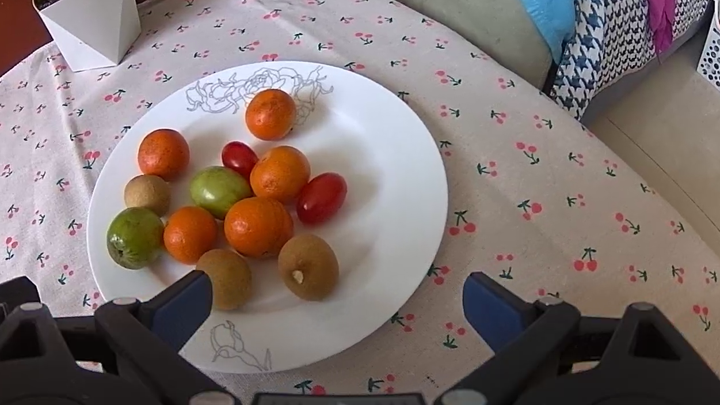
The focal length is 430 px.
Judging by the image, how wide do you think the orange at [258, 224] is? Measure in cm. Answer in JSON.
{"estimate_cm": 3.3}

What's the spatial distance between the green fruit at [136, 231] and the white plate at [354, 128]? Measure in cm. Answer in JSON.
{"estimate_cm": 14.0}

